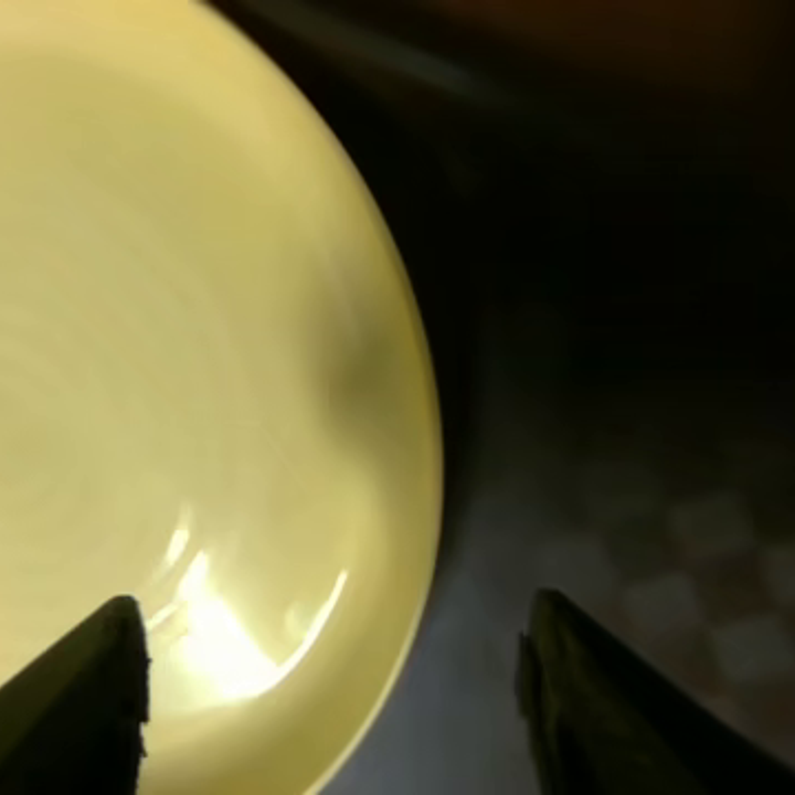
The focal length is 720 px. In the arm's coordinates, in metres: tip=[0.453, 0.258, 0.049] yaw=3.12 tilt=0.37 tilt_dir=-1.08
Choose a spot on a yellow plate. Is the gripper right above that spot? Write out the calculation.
Yellow plate: at (27, 378)
Going straight down, the gripper lands at: (369, 539)
Gap right in the image: about -0.075 m
Gap up in the image: about 0.031 m
Image right, in the arm's axes = (cos(yaw), sin(yaw)) = (cos(3.12), sin(3.12)) = (-1.000, 0.022)
Image up, in the arm's axes = (-sin(yaw), cos(yaw)) = (-0.022, -1.000)
Move = gap right * image right + gap up * image up = -0.075 * (-1.000, 0.022) + 0.031 * (-0.022, -1.000) = (0.074, -0.033) m
Target = tip + move = (0.453, 0.258) + (0.074, -0.033) = (0.527, 0.225) m
Distance to move = sqrt(0.074^2 + (-0.033)^2) = 0.081 m
Lined up (within 0.02 m)? 0.081 >= 0.02, so no
